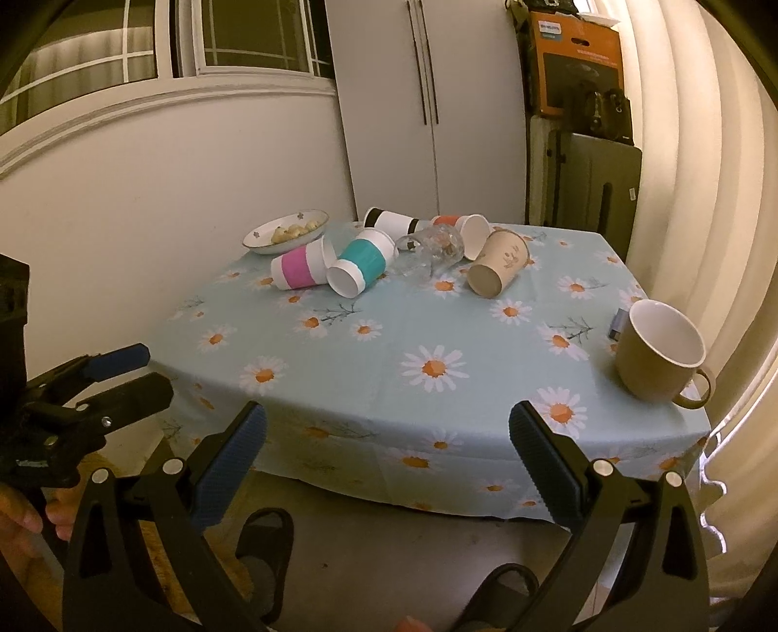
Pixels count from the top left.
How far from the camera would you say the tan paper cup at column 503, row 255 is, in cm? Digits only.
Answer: 35.7
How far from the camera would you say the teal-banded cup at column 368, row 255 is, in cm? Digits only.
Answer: 40.1
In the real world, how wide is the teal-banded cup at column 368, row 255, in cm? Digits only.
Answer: 6.0
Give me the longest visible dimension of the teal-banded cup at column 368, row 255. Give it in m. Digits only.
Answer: 0.111
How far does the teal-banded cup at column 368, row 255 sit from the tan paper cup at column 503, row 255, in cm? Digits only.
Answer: 18.1
